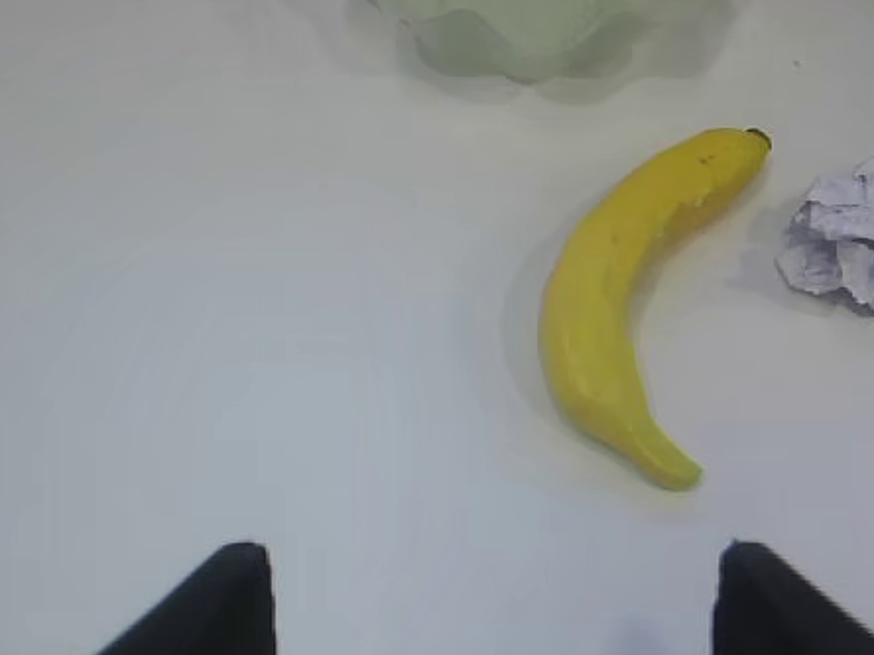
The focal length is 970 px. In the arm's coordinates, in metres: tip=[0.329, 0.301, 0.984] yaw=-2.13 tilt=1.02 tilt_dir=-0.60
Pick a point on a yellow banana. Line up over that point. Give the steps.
Yellow banana: at (617, 301)
Where the gripper would land: below the picture
Offset right in the picture: about 0.064 m
Offset up in the picture: about 0.205 m
Picture right, in the arm's axes = (cos(yaw), sin(yaw)) = (cos(-2.13), sin(-2.13)) = (-0.531, -0.848)
Picture up, in the arm's axes = (-sin(yaw), cos(yaw)) = (0.848, -0.531)
Move = offset right * picture right + offset up * picture up = 0.064 * (-0.531, -0.848) + 0.205 * (0.848, -0.531) = (0.140, -0.163) m
New position = tip + move = (0.329, 0.301) + (0.140, -0.163) = (0.469, 0.138) m
Length of the move = sqrt(0.140^2 + (-0.163)^2) = 0.215 m
Lined up before moving (within 0.02 m)? 0.215 >= 0.02, so no
